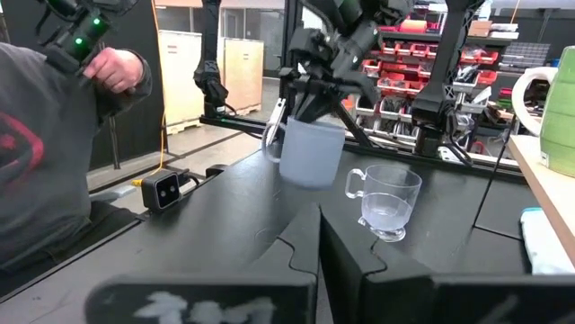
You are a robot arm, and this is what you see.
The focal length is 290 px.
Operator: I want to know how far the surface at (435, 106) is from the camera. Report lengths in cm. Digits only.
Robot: 62.5
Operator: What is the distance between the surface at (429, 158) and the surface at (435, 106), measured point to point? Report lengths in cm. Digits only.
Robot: 12.1
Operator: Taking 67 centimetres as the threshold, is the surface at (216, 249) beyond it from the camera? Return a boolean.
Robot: False
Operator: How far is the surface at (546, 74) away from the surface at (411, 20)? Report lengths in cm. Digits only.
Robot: 201.0
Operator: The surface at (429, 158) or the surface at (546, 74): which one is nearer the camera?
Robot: surface at (546, 74)
